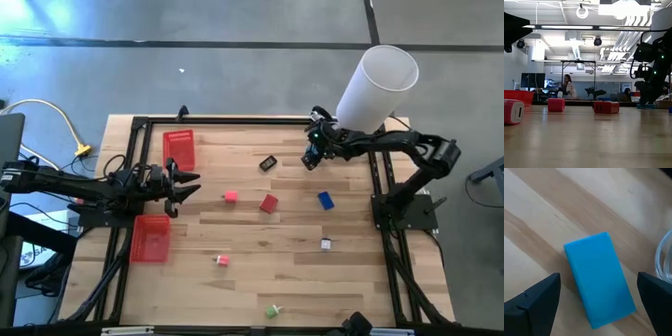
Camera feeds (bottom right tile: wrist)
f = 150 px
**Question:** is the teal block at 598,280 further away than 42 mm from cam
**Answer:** yes

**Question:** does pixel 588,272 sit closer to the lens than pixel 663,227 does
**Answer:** yes

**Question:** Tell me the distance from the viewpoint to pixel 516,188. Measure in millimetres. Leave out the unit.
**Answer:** 123

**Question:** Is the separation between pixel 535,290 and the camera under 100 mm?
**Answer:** yes

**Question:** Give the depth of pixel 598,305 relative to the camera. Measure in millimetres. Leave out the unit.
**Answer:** 98

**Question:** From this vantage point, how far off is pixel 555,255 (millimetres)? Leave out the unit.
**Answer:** 120

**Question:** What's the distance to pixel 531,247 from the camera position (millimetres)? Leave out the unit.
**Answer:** 118

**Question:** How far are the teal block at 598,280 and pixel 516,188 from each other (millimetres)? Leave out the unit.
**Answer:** 99

